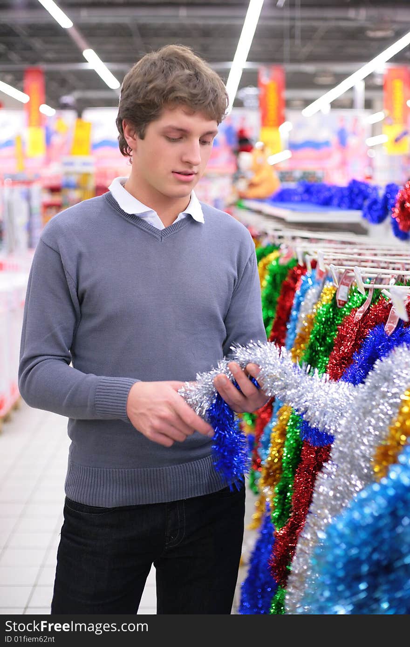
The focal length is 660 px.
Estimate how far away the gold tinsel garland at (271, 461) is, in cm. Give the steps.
Endpoints: (282, 406), (258, 528)
Physical span: about 30.3 cm
Span in pixels = sqrt((282 - 258)^2 + (528 - 406)^2) = 124 px
Distance = focal length * physical span / span in pixels = 660 * 30.3 / 124 = 161.3 cm
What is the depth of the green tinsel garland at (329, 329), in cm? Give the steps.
Endpoints: (355, 286), (310, 367)
Physical span: about 23.0 cm
Span in pixels = sqrt((355 - 310)^2 + (367 - 286)^2) = 93 px
Distance = focal length * physical span / span in pixels = 660 * 23.0 / 93 = 163.2 cm
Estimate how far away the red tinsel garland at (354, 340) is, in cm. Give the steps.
Endpoints: (386, 300), (326, 373)
Physical span: about 19.4 cm
Span in pixels = sqrt((386 - 326)^2 + (373 - 300)^2) = 94 px
Distance = focal length * physical span / span in pixels = 660 * 19.4 / 94 = 136.2 cm
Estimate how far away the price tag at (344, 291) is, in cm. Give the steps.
Endpoints: (350, 270), (338, 307)
Physical span: about 8.9 cm
Span in pixels = sqrt((350 - 338)^2 + (307 - 270)^2) = 39 px
Distance = focal length * physical span / span in pixels = 660 * 8.9 / 39 = 150.6 cm
